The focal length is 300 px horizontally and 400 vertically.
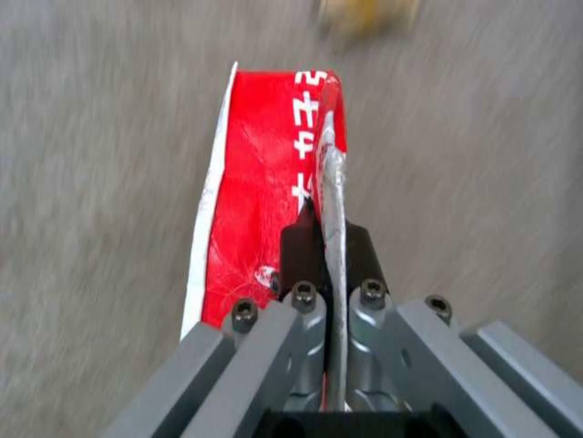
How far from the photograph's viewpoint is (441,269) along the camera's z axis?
0.730ft

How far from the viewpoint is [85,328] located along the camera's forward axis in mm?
191

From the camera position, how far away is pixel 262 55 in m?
0.237

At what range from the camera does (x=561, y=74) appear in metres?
0.264

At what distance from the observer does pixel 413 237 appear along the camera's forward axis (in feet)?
0.736

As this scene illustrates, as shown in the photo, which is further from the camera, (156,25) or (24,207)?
(156,25)

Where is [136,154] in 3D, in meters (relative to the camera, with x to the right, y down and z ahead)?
(-0.113, -0.036, 0.213)

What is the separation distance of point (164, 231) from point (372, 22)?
0.685 ft

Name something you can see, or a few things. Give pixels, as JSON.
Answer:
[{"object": "red-white wrapper", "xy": [254, 206]}]

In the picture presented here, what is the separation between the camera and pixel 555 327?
0.224 metres

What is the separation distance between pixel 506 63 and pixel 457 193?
10.9 centimetres

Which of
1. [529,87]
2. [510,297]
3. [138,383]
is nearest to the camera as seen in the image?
[138,383]

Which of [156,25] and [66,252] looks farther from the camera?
[156,25]

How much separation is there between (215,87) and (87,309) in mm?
146

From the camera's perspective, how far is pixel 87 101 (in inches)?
8.50

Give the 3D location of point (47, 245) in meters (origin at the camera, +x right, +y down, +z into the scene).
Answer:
(-0.165, 0.013, 0.197)

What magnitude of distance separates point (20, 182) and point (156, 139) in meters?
0.092

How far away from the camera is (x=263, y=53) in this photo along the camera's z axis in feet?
0.778
